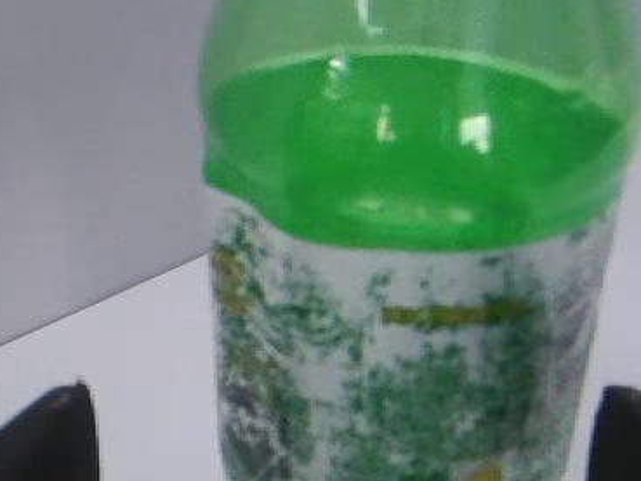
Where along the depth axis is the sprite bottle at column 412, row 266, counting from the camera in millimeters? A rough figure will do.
103 mm

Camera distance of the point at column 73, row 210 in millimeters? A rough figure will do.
303 mm

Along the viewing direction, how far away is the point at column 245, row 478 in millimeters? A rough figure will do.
136 mm

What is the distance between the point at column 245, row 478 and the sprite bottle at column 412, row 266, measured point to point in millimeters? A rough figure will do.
53 mm

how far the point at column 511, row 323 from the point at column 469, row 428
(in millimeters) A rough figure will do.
17 mm

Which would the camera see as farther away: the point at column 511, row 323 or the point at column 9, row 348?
The point at column 9, row 348

